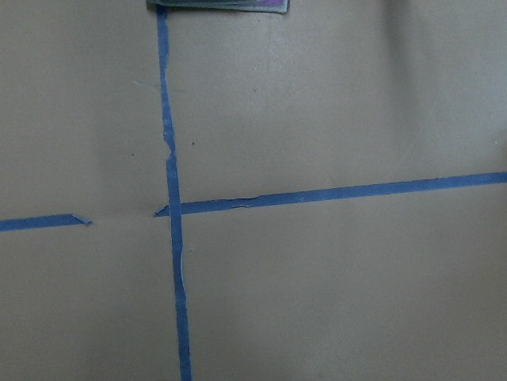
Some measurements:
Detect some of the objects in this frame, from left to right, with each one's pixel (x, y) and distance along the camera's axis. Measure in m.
- blue tape: [62, 220]; 0.323 m
- blue tape: [173, 182]; 0.328 m
- blue tape: [489, 178]; 0.333 m

